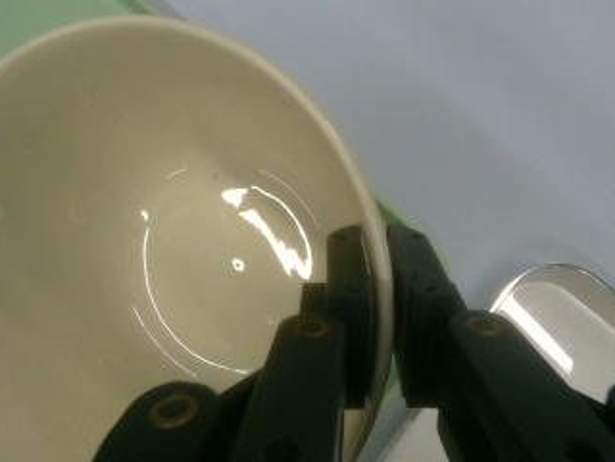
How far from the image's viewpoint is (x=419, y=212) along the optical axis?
20.2cm

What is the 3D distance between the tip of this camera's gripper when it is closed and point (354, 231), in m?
0.016

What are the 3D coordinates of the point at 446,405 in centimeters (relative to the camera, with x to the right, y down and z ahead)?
(2.3, 2.9, 6.8)

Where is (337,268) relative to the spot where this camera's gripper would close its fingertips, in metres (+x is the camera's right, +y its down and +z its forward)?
(-0.010, 0.001, -0.028)

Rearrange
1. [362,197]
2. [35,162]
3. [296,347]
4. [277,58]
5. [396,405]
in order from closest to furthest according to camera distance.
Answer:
[296,347] < [362,197] < [35,162] < [396,405] < [277,58]

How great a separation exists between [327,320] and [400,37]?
0.606 feet

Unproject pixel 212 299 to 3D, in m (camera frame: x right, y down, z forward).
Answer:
(-0.037, 0.027, 0.166)

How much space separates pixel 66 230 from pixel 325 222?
3.67 inches

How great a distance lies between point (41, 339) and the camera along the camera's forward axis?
0.147 metres

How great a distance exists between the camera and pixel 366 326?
75 mm

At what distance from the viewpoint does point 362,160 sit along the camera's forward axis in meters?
0.207

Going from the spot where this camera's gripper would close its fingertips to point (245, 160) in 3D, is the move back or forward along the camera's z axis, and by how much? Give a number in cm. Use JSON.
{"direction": "forward", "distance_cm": 3.6}

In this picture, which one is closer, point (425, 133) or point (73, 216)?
point (73, 216)

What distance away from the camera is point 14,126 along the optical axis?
11.0 cm

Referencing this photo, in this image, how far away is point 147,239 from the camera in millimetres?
168

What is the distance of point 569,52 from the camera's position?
0.670ft

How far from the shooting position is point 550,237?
7.79 inches

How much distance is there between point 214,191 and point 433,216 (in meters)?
0.105

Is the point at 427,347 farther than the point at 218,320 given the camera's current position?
No

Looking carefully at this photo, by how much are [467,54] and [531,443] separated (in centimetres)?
20.7

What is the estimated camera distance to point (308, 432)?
0.048 metres

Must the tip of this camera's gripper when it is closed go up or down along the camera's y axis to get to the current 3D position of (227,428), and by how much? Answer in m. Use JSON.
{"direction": "down", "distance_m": 0.020}

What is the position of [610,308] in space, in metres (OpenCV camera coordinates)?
(0.141, 0.036, 0.184)

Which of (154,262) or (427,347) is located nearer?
(427,347)

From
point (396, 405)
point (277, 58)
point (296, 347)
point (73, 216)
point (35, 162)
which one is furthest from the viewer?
point (277, 58)

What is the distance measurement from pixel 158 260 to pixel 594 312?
19.7 cm

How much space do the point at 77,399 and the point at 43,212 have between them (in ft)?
0.209
